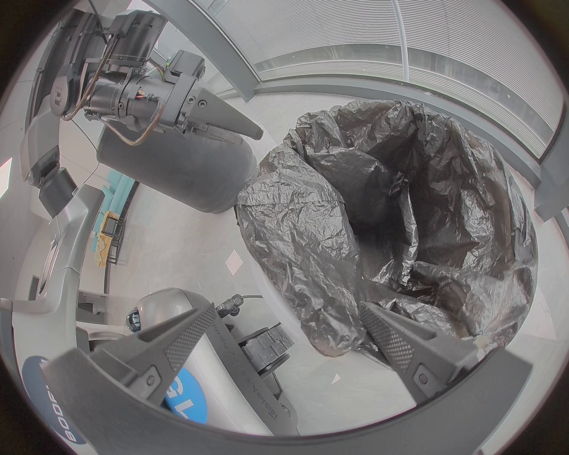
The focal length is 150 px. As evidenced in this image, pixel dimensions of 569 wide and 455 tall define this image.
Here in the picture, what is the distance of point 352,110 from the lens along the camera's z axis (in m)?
0.148
